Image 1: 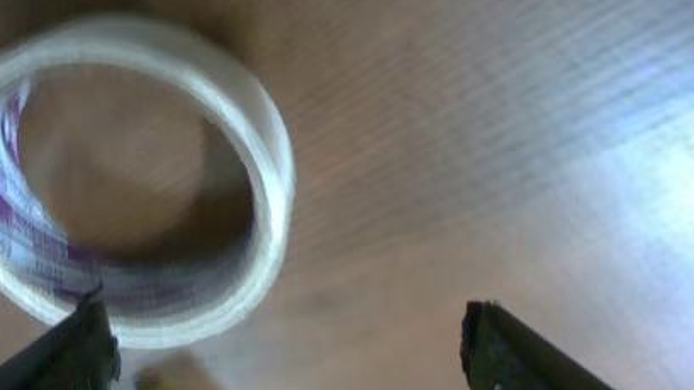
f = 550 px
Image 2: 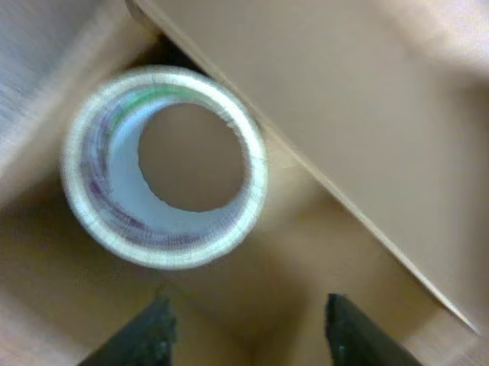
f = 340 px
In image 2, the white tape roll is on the left.
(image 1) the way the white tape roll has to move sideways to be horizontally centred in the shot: right.
